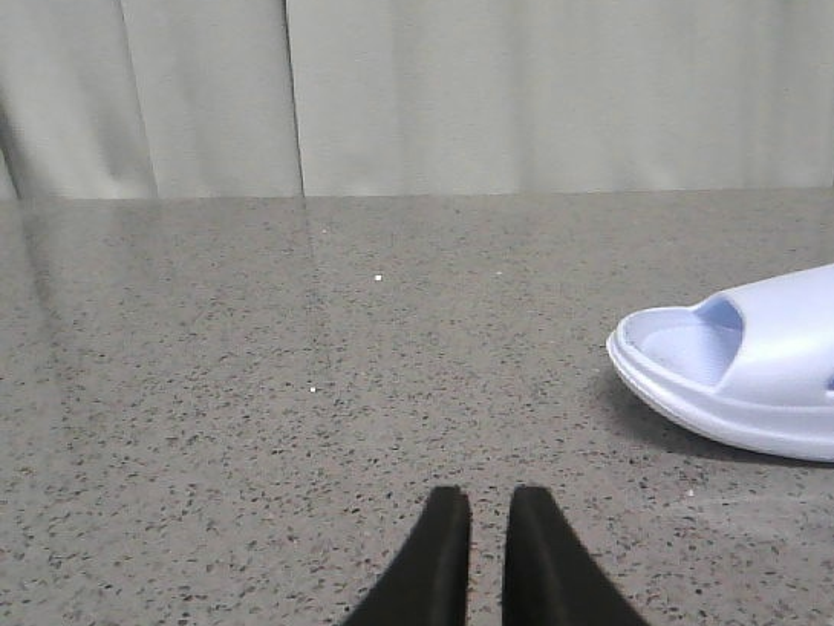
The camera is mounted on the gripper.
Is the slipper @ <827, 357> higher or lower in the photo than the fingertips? Higher.
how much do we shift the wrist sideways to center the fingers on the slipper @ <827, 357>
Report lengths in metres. Right: 0.119 m.
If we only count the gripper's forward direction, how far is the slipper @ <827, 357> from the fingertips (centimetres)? 14.5 cm.
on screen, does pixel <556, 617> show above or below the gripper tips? Below.
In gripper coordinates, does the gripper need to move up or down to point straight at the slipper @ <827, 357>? Down.
